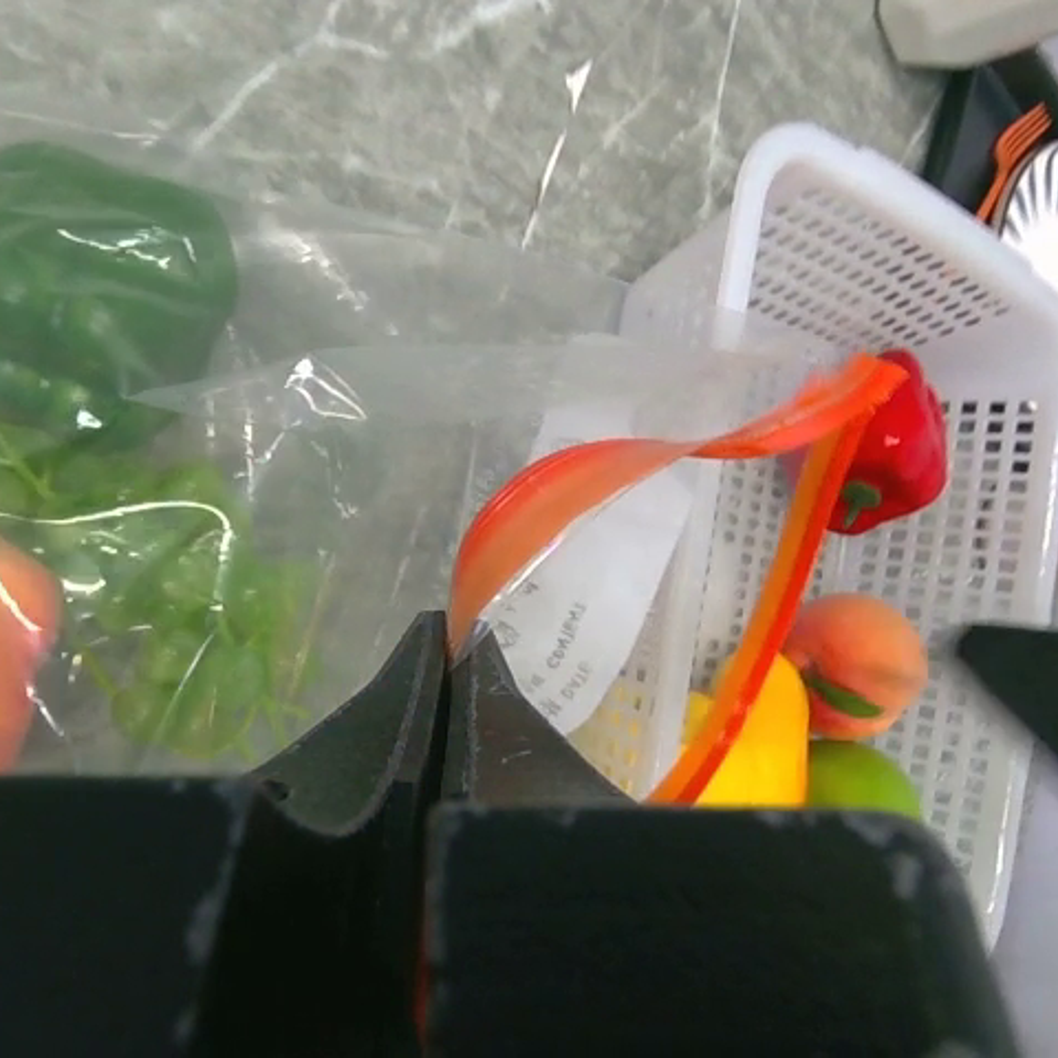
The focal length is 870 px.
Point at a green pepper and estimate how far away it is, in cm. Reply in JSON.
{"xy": [91, 265], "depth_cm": 27.1}
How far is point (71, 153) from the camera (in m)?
0.275
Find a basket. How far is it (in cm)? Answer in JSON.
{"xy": [836, 247], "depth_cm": 37.0}
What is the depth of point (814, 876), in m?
0.032
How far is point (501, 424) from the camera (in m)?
0.358
